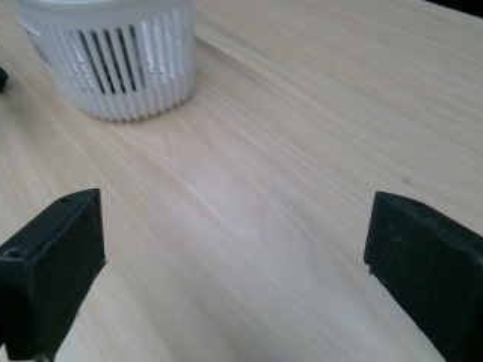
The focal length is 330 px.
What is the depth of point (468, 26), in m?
0.345
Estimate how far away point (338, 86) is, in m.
0.293
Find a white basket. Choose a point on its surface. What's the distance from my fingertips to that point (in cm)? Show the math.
Where the fingertips would meet: at (227, 200), depth ≈ 11.2 cm
White basket: at (113, 46), depth ≈ 21.7 cm
Ahead = object depth - fingertip depth = 21.7 - 11.2 = 10.5 cm
Right of the fingertips ≈ -6.7 cm
Down from the fingertips ≈ -9.6 cm
Total distance = √(ahead² + right² + down²) = √(10.5² + (-6.7)² + (-9.6)²) = 15.7 cm
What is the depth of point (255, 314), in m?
0.177
